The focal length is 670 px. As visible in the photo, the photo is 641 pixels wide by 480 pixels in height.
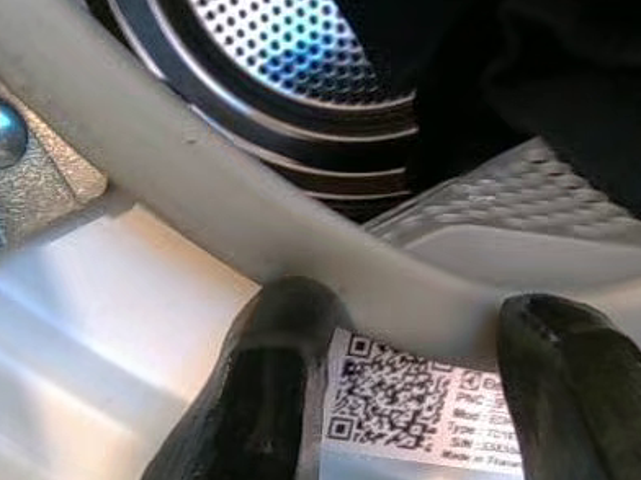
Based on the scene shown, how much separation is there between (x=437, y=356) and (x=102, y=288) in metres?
0.084

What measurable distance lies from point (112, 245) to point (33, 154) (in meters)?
0.043

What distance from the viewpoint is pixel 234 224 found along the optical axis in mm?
99

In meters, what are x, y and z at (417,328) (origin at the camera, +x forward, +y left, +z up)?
(0.104, -0.015, -0.014)

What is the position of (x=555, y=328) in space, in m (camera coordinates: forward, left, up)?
(0.077, -0.028, -0.011)

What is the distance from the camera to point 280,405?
66mm

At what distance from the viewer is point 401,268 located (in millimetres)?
100

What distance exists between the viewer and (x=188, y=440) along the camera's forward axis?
6.4 cm

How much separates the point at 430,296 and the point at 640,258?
0.125ft

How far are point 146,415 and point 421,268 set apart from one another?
0.090m

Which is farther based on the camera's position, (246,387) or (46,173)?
(46,173)

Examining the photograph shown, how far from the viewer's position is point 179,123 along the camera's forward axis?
9.4 cm

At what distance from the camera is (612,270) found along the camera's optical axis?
0.109 metres

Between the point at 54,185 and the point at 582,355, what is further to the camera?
the point at 54,185

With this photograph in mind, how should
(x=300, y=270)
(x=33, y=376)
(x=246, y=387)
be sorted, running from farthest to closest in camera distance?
(x=33, y=376)
(x=300, y=270)
(x=246, y=387)

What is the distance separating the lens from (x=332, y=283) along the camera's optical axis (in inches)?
3.95

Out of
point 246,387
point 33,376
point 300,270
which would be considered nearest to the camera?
point 246,387

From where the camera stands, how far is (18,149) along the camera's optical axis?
11.1 cm

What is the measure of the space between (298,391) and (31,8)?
62mm

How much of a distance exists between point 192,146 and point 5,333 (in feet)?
0.281

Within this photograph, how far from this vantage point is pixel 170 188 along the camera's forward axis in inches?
3.85

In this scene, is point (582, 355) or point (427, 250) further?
point (427, 250)

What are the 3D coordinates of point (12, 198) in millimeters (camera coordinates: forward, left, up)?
(121, 54, 7)
